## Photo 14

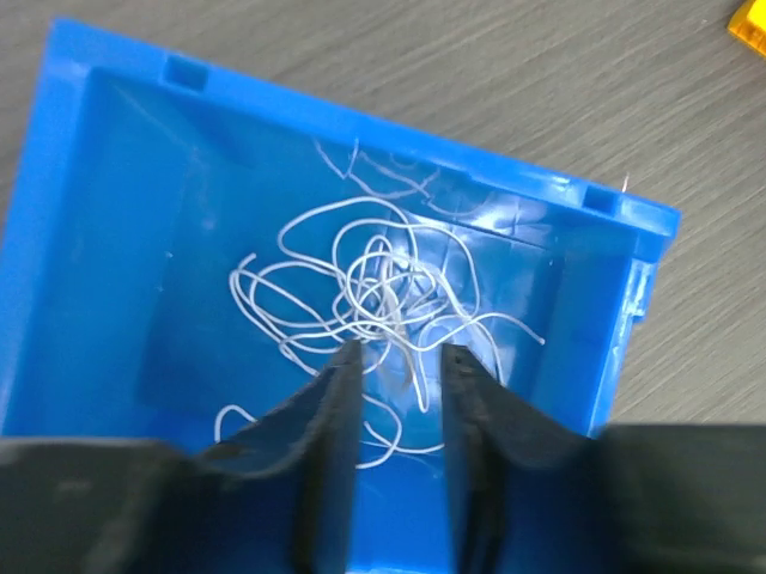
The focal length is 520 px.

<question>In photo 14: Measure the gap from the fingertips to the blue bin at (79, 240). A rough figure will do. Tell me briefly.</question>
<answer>Approximately 110 mm.</answer>
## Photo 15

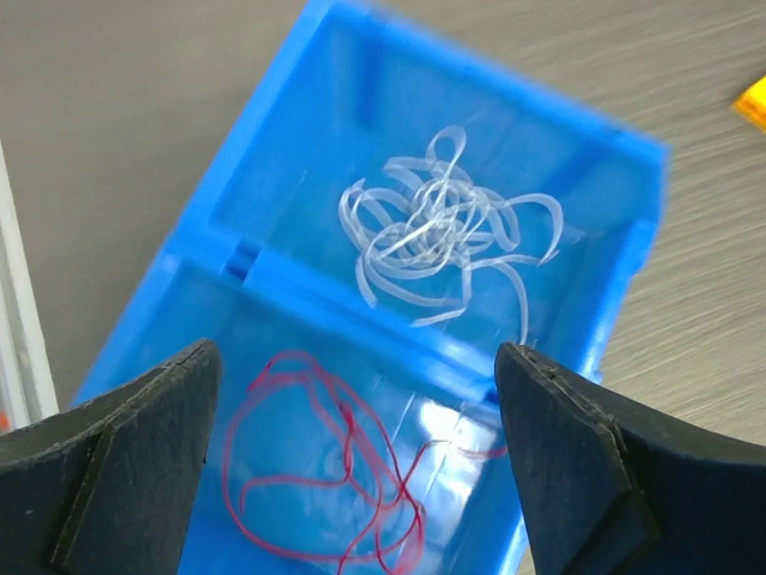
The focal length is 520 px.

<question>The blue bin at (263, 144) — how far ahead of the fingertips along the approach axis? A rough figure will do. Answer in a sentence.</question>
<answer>It's 154 mm.</answer>
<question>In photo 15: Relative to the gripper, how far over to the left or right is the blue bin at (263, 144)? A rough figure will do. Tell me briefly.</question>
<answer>Approximately 56 mm left.</answer>
